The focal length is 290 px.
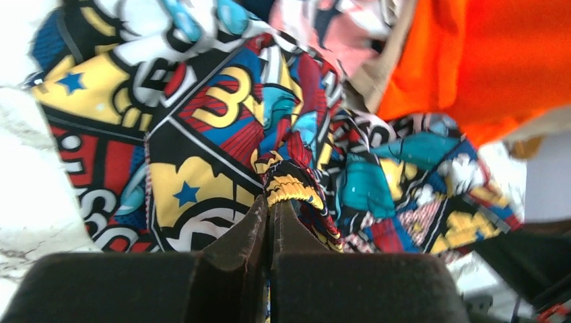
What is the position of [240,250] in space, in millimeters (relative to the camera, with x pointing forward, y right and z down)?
(79, -13, 23)

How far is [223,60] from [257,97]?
36 mm

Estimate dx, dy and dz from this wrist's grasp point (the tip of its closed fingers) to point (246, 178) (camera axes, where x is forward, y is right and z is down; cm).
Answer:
(2.6, -1.8, -1.1)

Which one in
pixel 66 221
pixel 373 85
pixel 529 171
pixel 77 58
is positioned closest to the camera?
pixel 77 58

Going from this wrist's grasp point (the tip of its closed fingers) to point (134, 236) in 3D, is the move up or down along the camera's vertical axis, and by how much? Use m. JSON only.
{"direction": "down", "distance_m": 0.034}

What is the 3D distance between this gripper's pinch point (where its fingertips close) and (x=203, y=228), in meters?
0.053

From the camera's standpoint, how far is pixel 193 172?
173 millimetres

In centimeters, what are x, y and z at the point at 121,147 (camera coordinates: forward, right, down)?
(19.7, -11.4, -1.2)

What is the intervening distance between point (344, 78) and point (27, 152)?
10.59 inches

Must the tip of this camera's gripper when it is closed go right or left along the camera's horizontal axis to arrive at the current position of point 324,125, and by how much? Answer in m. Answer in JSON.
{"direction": "right", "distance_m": 0.035}

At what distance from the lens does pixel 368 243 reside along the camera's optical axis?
0.830 ft

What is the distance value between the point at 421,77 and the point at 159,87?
24.7 cm

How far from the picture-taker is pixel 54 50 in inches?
6.59

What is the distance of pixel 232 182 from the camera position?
0.570ft

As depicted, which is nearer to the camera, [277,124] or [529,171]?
[277,124]

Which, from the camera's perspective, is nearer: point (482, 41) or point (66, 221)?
point (66, 221)

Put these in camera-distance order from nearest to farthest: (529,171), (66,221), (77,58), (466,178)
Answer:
(77,58) < (66,221) < (466,178) < (529,171)

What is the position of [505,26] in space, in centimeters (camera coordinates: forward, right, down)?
(24.8, 18.7, -11.9)

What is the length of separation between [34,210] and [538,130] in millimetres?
475

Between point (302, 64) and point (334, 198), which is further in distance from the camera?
point (334, 198)

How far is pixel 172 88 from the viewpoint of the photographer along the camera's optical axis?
0.622 ft

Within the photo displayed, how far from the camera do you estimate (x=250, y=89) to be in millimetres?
189

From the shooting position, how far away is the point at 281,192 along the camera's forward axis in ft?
0.446

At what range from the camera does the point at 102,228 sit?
20.7 cm

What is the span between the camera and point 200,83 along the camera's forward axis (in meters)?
0.188

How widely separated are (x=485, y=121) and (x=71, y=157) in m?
0.364

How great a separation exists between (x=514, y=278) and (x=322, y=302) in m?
0.294
